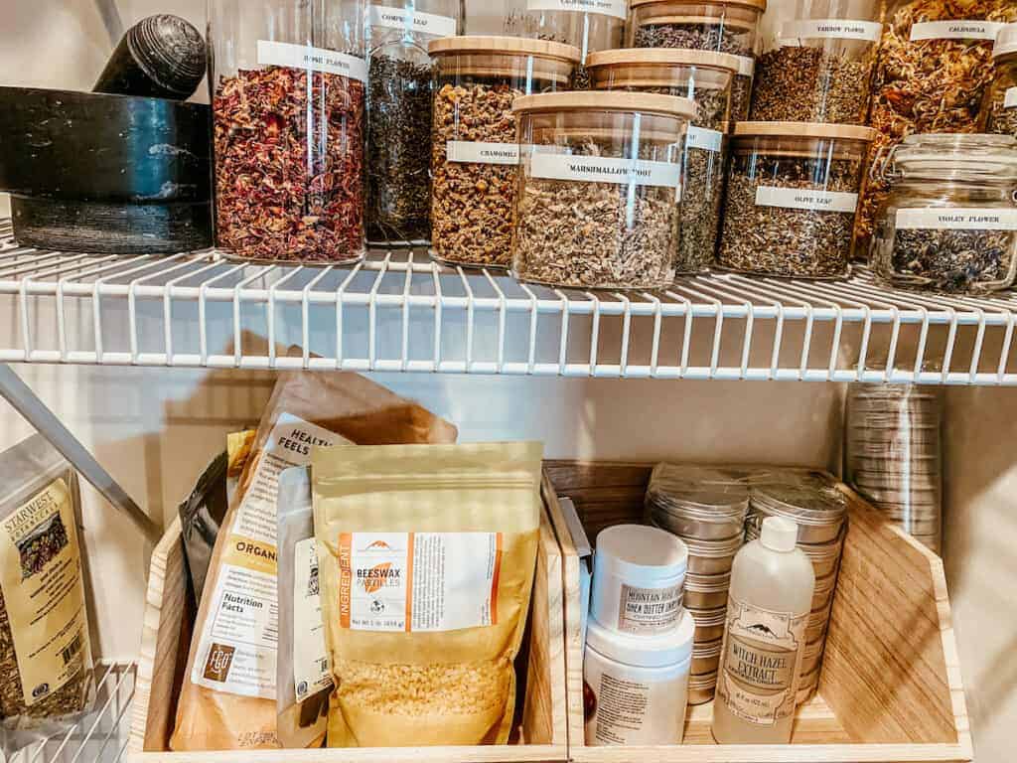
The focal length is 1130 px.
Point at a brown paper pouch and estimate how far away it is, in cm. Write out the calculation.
Position in the image: (249, 552)
Edges: (188, 748), (350, 376)
Size in pixels = √((350 − 188)² + (748 − 376)²) = 406 px
Actual size ≈ 31.1 cm
Depth = focal length × actual size / size in pixels = 1130 × 31.1 / 406 = 86.6 cm
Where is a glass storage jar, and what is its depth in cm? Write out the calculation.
Position in the image: (482, 138)
Edges: (458, 262), (505, 37)
Size in pixels = √((505 − 458)² + (262 − 37)²) = 230 px
Actual size ≈ 16.6 cm
Depth = focal length × actual size / size in pixels = 1130 × 16.6 / 230 = 81.6 cm
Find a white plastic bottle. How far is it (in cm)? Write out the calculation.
Position in the image: (764, 639)
Edges: (748, 743), (780, 517)
Size in pixels = √((780 − 748)² + (743 − 517)²) = 228 px
Actual size ≈ 18.2 cm
Depth = focal length × actual size / size in pixels = 1130 × 18.2 / 228 = 90.2 cm
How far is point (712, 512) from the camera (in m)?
0.952
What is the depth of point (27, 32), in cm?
92.1
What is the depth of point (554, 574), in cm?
82.7
